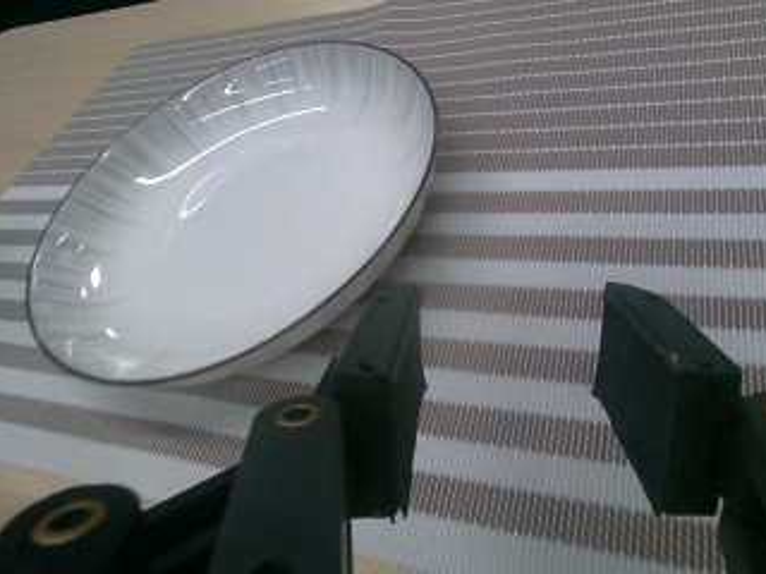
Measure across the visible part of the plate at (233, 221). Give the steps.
Real size ≈ 18.3 cm
Opposite edges: (43, 348), (429, 91)
Size in pixels = √((429 - 43)² + (348 - 91)²) = 464 px
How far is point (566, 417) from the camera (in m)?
0.158
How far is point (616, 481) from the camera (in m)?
0.144
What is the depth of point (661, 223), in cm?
18.6
